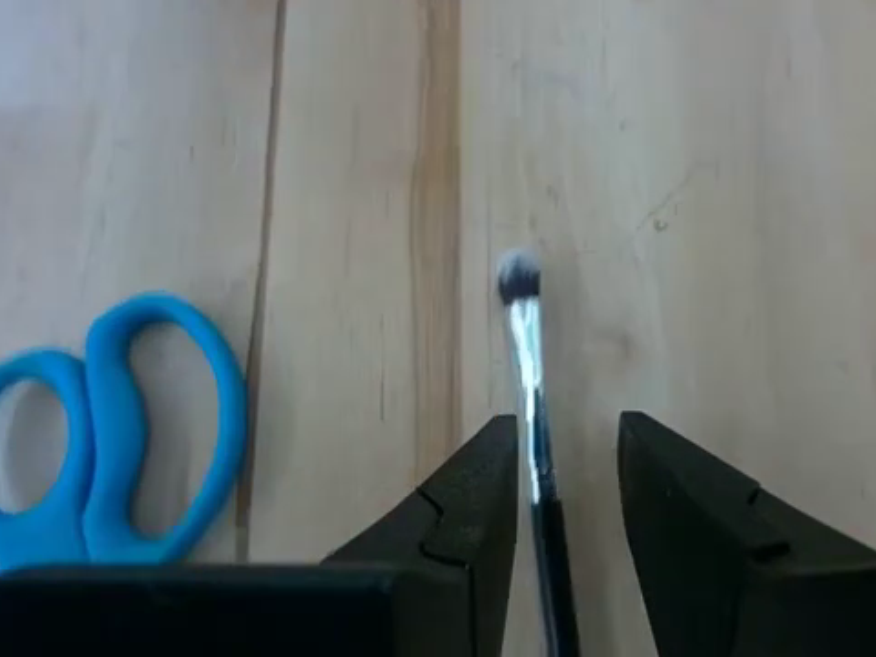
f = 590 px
How far ahead of your fingertips is the thin brush at (519, 272), counting only the way the gripper faces?

0.029 m

how far is the blue scissors at (73, 530) away from the gripper tips

0.097 m

With depth held fixed, what translation aligns the gripper with the thin brush at (519, 272)?

left 0.009 m and up 0.024 m

